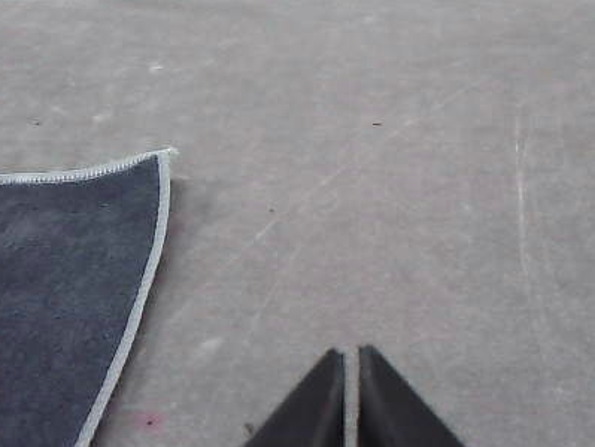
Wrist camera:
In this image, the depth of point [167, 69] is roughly 53.4 cm.
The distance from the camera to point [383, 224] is 35.2 cm.
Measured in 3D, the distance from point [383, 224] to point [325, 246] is 3.6 cm.
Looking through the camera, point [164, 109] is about 47.6 cm away.
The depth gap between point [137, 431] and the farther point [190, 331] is 4.1 cm.
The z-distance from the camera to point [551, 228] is 34.2 cm.
